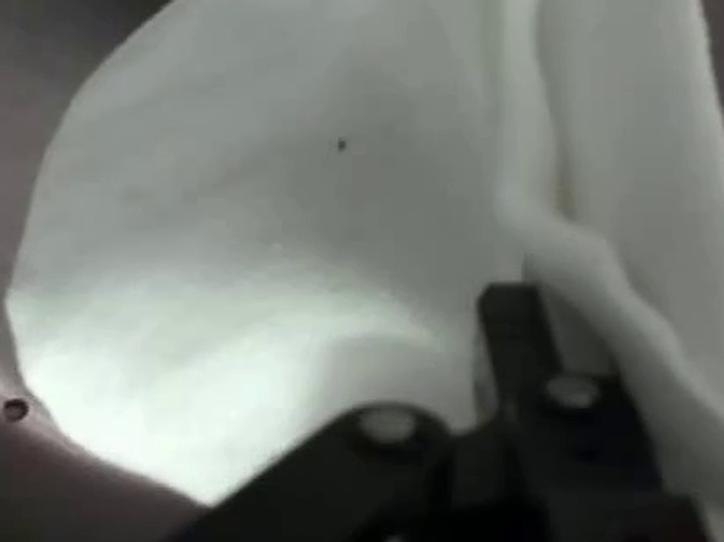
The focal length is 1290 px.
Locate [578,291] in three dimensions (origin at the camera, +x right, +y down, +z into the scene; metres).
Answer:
(0.024, 0.002, 0.141)

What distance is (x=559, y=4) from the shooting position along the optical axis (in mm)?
149

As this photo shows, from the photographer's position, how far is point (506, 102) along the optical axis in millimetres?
149

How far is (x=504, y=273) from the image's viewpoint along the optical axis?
0.15 m

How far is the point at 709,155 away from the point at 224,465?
8.4 centimetres

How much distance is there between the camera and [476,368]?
0.15 m

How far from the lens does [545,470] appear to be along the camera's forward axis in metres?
0.12

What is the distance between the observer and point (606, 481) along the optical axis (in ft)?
0.38

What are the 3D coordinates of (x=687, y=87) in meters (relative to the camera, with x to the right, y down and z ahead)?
(0.036, -0.021, 0.143)

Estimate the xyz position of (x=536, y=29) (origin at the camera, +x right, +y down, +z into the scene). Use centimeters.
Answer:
(2.0, -2.8, 15.0)

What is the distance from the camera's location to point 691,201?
0.464 feet

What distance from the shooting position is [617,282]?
5.49 inches

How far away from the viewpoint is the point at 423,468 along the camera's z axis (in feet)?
0.39
